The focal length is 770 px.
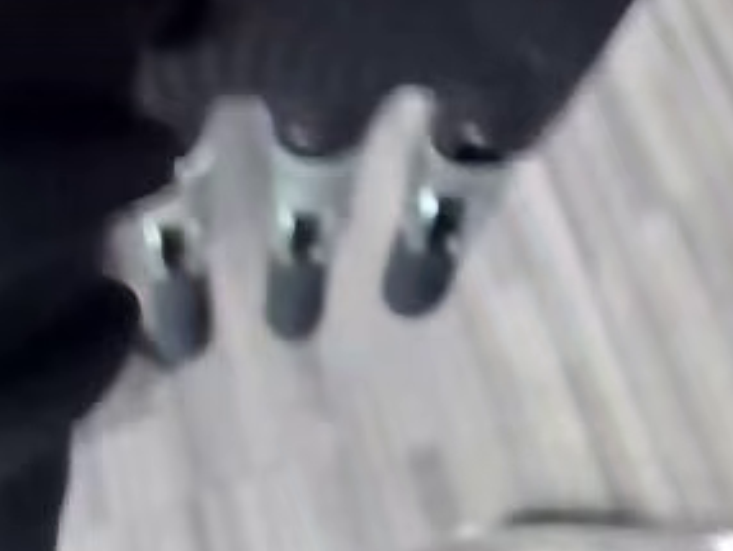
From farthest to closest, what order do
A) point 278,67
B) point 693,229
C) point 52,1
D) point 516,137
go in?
point 693,229
point 516,137
point 278,67
point 52,1

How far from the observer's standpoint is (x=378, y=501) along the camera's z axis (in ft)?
1.97

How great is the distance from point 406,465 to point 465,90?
0.52 meters

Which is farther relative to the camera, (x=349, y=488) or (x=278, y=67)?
(x=349, y=488)

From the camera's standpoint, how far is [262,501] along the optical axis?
0.63 meters

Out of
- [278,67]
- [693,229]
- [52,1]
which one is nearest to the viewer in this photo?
[52,1]

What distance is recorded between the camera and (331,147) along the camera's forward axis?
5.37 inches

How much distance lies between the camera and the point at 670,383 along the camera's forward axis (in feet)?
1.87

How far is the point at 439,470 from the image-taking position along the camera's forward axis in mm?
594

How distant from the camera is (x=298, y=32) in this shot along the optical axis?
0.295ft

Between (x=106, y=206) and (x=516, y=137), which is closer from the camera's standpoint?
(x=106, y=206)

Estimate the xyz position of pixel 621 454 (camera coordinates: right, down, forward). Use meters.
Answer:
(0.176, 0.127, 0.562)

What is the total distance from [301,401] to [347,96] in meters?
0.56

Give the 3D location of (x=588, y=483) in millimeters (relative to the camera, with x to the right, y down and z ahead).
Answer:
(155, 147, 560)

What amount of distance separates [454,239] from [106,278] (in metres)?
0.12

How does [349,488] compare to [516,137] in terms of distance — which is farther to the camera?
[349,488]

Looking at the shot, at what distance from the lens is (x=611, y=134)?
655 mm

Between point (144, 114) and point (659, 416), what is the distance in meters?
0.56

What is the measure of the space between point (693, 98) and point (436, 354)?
0.26m

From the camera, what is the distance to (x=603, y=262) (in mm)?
615

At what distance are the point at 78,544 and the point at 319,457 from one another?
0.26 metres

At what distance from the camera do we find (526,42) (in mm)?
104

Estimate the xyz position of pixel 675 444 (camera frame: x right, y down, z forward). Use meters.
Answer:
(0.208, 0.118, 0.555)
